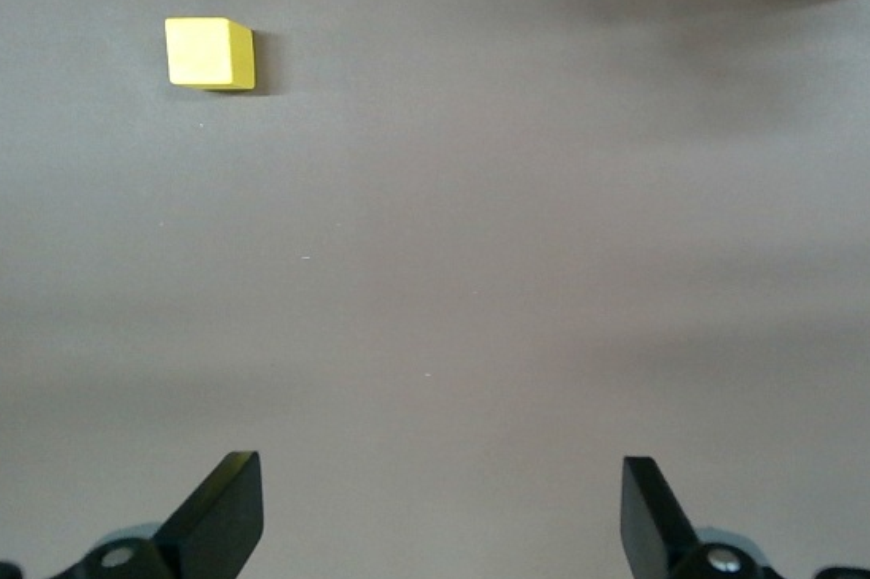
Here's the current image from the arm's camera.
Question: Planning a pinch grasp: is the yellow block at x=208, y=51 narrower than the 1.9 inches finger gap? Format: JSON
Answer: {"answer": false}

